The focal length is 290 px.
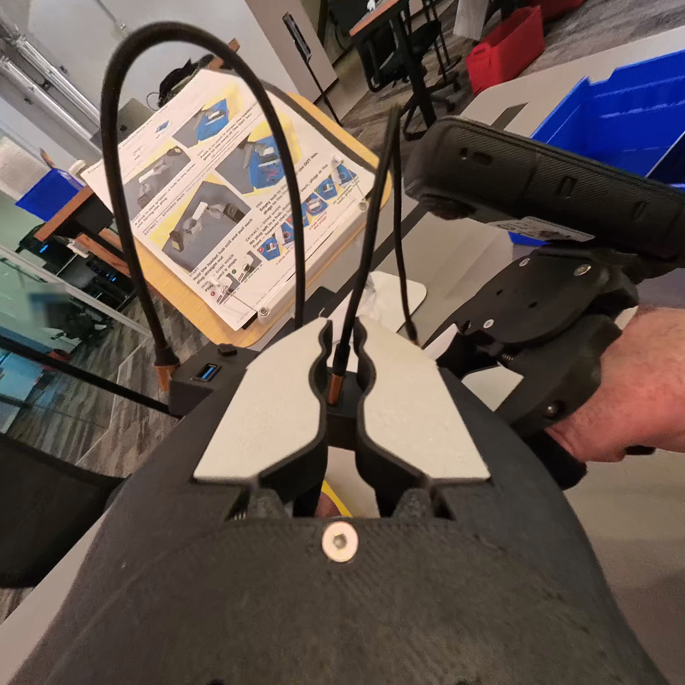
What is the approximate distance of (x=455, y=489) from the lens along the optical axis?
61 millimetres

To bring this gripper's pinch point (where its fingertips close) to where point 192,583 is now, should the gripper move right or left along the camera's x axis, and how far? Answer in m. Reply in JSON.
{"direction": "left", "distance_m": 0.023}

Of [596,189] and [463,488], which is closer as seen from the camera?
[463,488]

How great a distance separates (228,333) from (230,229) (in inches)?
5.69

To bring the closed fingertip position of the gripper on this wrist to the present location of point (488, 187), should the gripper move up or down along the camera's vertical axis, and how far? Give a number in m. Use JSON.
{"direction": "up", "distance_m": 0.047}

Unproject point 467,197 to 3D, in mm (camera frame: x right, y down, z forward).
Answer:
(48, -55, 109)

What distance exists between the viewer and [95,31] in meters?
2.95

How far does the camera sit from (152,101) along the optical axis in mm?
3317

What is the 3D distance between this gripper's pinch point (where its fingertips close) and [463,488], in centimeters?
9.5

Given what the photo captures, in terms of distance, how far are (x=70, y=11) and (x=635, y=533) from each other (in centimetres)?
516.6

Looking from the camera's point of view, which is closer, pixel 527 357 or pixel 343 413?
pixel 527 357

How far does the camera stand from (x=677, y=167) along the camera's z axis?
0.991ft

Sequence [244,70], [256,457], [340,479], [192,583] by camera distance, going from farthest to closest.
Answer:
[340,479] → [244,70] → [256,457] → [192,583]

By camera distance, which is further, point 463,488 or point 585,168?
point 585,168

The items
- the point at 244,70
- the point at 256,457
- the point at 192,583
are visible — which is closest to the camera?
the point at 192,583

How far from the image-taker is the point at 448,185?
0.350 ft

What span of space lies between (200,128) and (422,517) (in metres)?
0.56

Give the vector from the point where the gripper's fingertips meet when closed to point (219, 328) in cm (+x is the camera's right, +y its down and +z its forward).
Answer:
(-16.5, -0.9, 24.2)

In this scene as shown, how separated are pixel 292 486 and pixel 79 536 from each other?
1.31m

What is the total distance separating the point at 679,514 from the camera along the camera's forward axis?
0.21 metres

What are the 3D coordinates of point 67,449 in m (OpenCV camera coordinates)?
(-3.040, 1.184, 3.174)

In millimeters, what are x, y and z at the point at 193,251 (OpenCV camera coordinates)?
(-204, -125, 394)

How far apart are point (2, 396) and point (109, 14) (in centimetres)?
558.7

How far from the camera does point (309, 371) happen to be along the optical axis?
0.303 feet

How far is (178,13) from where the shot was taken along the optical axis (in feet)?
10.45

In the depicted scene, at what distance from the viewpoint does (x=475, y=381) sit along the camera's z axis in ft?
0.44

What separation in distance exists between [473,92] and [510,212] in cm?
313.5
